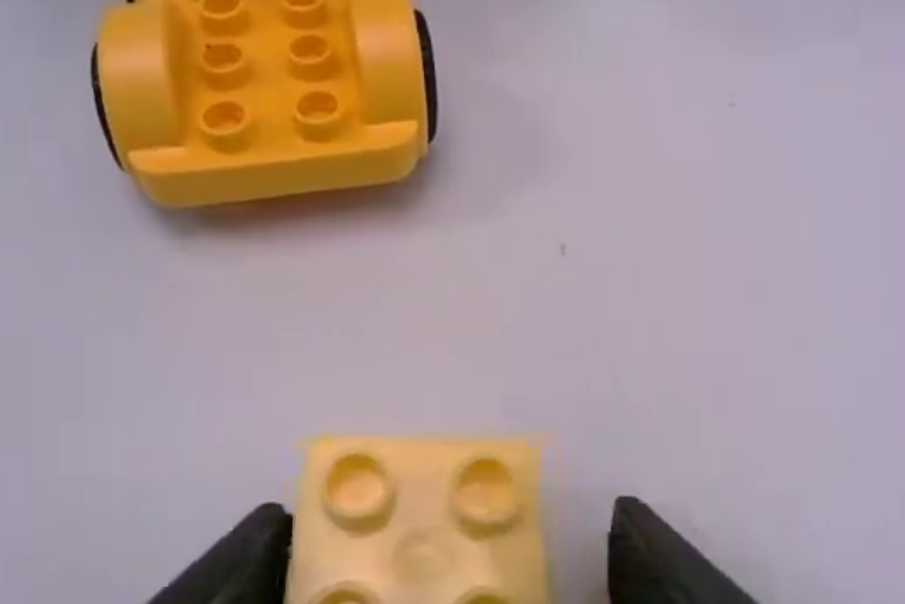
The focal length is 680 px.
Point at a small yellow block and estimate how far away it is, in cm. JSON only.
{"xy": [417, 577], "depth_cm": 7.9}
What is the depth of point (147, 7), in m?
0.122
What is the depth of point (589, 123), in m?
0.156
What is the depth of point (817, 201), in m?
0.147
